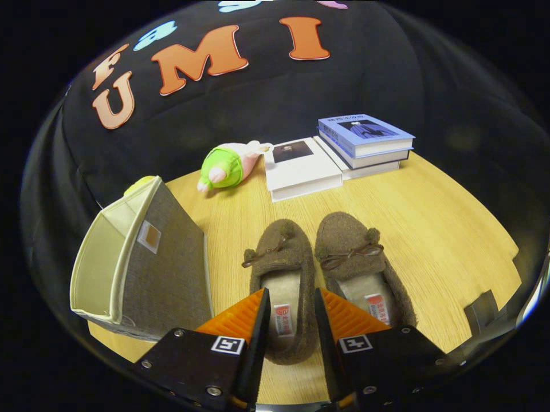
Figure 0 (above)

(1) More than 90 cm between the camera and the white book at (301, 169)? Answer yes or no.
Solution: no
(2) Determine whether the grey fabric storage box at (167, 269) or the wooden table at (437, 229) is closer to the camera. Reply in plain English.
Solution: Looking at the grey fabric storage box at (167, 269) and the wooden table at (437, 229), what sits nearer the lens is the grey fabric storage box.
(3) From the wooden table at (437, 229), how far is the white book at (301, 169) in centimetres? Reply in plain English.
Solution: Straight-line distance, the wooden table at (437, 229) to the white book at (301, 169): 30.5 cm.
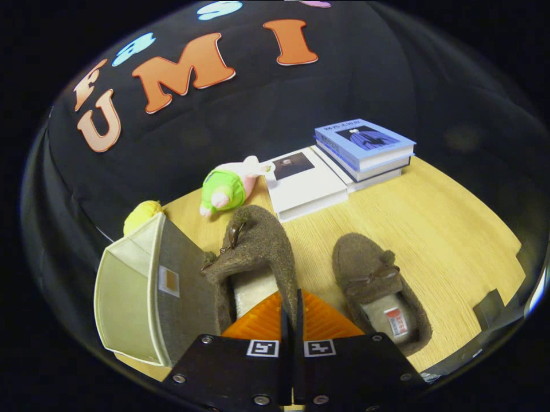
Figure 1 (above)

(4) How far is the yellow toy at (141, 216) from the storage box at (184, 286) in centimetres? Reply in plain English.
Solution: The distance of the yellow toy at (141, 216) from the storage box at (184, 286) is about 41.1 cm.
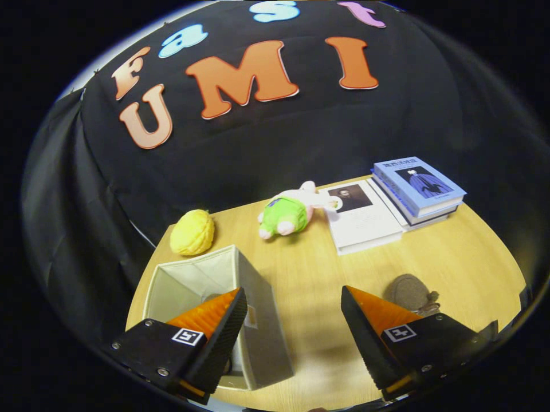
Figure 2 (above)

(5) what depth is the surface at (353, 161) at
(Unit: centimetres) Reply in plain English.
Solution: The distance from the camera to the surface at (353, 161) is 67.9 cm.
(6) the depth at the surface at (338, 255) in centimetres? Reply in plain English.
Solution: The depth of the surface at (338, 255) is 38.6 cm.
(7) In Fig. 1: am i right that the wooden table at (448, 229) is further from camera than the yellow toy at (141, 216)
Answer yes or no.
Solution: no
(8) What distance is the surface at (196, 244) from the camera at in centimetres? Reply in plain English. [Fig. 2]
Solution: The surface at (196, 244) has a depth from the camera of 51.6 cm.
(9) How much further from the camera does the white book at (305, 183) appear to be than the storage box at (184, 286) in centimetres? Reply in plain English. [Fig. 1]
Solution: The depth of the white book at (305, 183) exceeds that of the storage box at (184, 286) by 21.6 cm.
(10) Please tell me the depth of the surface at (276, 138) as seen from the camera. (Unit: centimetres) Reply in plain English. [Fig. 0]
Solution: The surface at (276, 138) appears at a camera distance of 70.8 cm.
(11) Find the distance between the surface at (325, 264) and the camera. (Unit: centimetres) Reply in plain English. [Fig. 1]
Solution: From where the picture was taken, the surface at (325, 264) is about 27.3 cm away.
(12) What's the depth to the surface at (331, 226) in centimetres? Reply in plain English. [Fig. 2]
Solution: The z-distance from the camera to the surface at (331, 226) is 42.7 cm.
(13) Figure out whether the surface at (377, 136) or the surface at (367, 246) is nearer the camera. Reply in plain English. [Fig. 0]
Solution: Out of the surface at (367, 246) and the surface at (377, 136), closest to the camera is the surface at (367, 246).
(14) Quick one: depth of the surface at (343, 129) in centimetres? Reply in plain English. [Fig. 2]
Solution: From where the picture was taken, the surface at (343, 129) is about 61.0 cm away.
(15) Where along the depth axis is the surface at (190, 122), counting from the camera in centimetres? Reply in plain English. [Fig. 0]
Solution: The distance from the camera to the surface at (190, 122) is 62.0 cm.
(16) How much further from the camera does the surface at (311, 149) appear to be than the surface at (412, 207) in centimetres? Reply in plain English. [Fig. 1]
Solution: The surface at (311, 149) sits deeper in the scene than the surface at (412, 207), by 25.5 cm.
